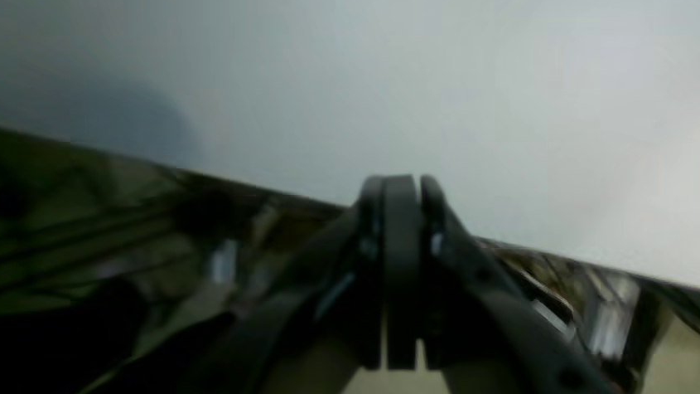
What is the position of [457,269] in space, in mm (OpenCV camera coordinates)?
(20, 14, 82)

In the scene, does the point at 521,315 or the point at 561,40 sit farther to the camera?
the point at 561,40

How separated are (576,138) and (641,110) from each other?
28 millimetres

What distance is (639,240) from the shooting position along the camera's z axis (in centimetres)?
18.1

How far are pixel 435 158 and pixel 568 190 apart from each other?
0.059 meters

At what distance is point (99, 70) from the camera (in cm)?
22.4

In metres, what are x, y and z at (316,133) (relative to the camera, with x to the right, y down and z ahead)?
(-0.014, -0.028, 0.207)

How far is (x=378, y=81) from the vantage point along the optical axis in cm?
19.9

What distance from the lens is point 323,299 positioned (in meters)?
0.079

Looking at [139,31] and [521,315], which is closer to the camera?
[521,315]

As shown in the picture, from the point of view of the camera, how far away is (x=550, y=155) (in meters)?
0.186

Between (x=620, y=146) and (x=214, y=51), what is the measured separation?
180 millimetres

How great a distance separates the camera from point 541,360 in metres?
0.060

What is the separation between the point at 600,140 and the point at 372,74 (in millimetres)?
100

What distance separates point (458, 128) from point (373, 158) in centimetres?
3.9

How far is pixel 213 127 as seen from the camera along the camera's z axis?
216mm

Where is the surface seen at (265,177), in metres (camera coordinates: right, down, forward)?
(-0.038, -0.008, 0.214)

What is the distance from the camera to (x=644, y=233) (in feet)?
0.591

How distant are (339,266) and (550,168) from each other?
5.32 inches

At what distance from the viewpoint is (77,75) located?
226 mm

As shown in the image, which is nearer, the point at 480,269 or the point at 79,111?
the point at 480,269
